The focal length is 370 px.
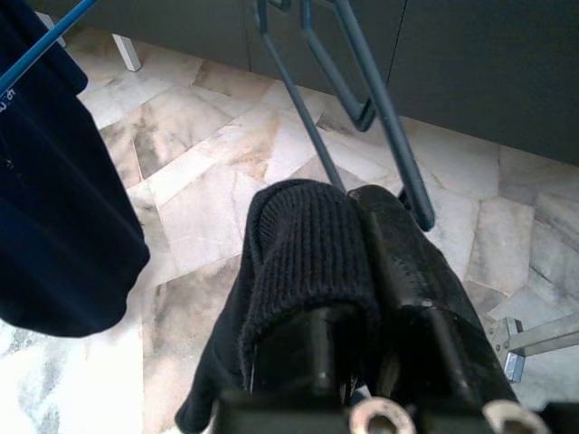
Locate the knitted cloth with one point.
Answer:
(302,261)

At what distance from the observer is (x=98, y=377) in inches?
29.92

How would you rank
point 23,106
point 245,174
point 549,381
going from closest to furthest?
point 23,106 → point 549,381 → point 245,174

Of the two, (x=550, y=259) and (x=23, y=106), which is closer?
(x=23, y=106)

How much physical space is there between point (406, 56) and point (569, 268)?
616 mm

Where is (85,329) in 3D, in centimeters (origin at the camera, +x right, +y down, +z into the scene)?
(-40.0, 22.8, 71.3)

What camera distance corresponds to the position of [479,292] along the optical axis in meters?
0.818

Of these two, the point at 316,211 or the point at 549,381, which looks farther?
the point at 549,381

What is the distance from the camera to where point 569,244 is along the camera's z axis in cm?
87.0

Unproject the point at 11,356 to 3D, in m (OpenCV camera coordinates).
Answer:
(-0.605, 0.312, 0.793)

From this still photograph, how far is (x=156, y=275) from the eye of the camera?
0.881m

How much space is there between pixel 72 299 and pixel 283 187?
2.292 feet

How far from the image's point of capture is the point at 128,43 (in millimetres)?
1274

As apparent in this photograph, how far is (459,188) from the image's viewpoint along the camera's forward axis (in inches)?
38.33

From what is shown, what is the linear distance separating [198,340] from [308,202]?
793 millimetres

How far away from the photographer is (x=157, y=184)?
103.9 cm

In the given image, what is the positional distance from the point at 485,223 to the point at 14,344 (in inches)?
44.94

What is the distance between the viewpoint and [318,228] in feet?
0.215
